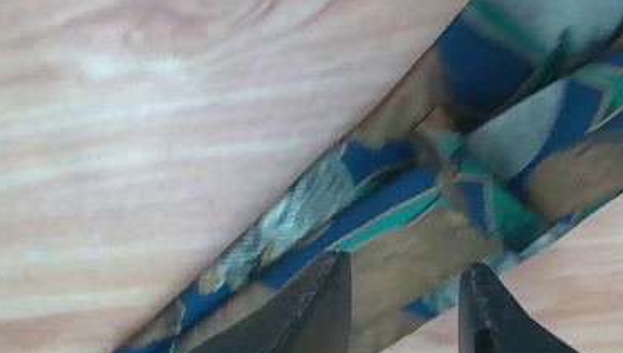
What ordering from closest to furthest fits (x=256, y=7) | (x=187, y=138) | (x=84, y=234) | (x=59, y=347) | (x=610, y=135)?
(x=610, y=135), (x=256, y=7), (x=187, y=138), (x=84, y=234), (x=59, y=347)

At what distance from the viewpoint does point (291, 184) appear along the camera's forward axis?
0.215 m

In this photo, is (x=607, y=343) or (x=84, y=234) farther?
(x=84, y=234)

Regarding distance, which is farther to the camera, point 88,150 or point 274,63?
point 88,150

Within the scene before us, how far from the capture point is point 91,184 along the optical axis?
0.771 ft

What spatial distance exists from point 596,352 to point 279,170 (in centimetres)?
11.1

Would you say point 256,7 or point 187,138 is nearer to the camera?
point 256,7

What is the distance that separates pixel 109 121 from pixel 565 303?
145 millimetres

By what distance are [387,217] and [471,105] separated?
3.8cm

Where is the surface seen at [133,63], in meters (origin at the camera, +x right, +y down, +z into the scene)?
(-0.048, -0.032, 0.212)

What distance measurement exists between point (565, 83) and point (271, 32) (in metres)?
0.079

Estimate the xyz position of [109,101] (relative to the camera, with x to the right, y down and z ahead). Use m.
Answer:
(-0.057, -0.022, 0.220)

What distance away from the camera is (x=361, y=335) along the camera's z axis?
0.221 meters

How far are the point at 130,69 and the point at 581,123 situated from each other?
125 millimetres

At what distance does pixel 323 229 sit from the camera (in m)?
0.204

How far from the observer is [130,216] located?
0.237 meters

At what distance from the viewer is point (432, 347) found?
22.6cm

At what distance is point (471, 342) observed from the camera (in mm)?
97

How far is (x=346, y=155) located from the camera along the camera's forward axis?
192 mm

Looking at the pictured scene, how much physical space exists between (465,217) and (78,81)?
119 millimetres

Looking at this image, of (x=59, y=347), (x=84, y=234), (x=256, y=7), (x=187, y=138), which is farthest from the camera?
(x=59, y=347)

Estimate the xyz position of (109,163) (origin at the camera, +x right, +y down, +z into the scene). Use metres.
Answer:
(-0.059, -0.004, 0.230)

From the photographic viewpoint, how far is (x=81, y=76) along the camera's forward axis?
219 millimetres
